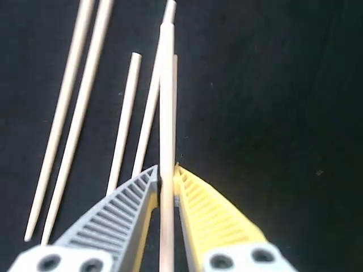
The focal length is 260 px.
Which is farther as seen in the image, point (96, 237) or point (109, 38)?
point (109, 38)

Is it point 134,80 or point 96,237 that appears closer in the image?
point 96,237

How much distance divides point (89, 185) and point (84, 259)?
13.8 cm

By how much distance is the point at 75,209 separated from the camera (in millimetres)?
205

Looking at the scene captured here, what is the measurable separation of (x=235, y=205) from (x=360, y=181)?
90 millimetres

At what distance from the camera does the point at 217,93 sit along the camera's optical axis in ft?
0.62

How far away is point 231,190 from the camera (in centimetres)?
19.3

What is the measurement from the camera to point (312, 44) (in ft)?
0.59

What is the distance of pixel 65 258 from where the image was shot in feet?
0.24

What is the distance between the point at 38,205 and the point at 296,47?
0.23m

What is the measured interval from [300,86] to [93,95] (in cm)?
15.1

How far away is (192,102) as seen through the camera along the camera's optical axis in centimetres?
19.0

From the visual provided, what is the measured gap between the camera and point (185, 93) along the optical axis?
7.49 inches

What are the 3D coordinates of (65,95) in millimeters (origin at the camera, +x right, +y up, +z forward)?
(-84, 29, 199)

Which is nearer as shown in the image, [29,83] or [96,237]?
[96,237]

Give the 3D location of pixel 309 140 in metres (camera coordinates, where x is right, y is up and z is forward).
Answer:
(0.095, -0.005, 0.185)

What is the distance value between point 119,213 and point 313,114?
15.3 cm

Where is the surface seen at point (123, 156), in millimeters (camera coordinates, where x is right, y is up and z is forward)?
(-41, -18, 199)

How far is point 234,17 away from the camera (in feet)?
0.60

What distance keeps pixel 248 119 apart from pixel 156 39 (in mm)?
89

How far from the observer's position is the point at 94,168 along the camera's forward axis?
202mm
